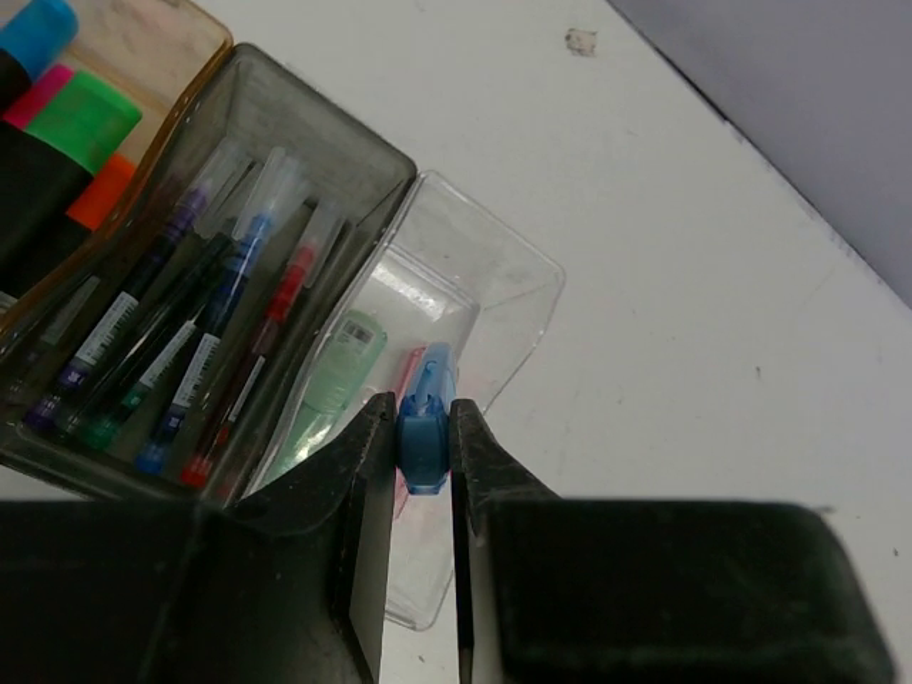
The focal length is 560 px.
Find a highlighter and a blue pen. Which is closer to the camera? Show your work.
Highlighter: at (43, 29), depth ~ 20.7 cm
Blue pen: at (280, 191), depth ~ 24.0 cm
Comparison: 20.7 < 24.0
Closer to the camera: highlighter
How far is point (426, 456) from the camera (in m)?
0.138
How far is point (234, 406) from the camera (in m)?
0.229
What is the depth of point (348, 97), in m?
0.291
